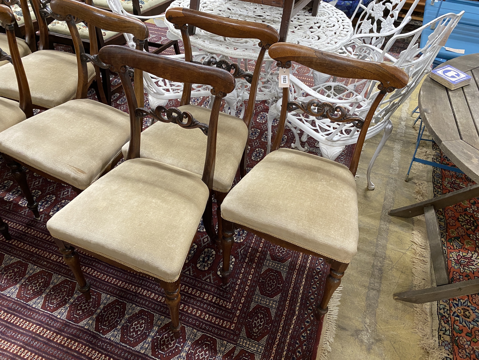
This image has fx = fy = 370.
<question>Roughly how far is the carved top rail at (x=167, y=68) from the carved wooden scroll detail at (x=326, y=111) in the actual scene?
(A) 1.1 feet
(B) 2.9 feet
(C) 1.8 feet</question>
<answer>C</answer>
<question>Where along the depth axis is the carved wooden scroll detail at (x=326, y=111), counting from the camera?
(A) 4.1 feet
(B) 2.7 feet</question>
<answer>A</answer>
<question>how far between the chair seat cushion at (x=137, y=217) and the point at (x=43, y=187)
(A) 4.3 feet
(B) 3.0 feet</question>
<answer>B</answer>
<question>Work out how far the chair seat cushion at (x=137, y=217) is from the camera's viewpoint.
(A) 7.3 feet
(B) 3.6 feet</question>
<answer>B</answer>
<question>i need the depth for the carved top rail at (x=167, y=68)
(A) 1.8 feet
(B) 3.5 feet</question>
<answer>B</answer>
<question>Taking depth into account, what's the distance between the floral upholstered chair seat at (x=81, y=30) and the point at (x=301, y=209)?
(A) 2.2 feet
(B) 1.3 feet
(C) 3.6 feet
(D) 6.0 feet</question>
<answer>D</answer>
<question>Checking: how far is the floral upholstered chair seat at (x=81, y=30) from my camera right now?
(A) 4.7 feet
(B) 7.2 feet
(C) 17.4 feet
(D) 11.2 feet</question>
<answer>B</answer>
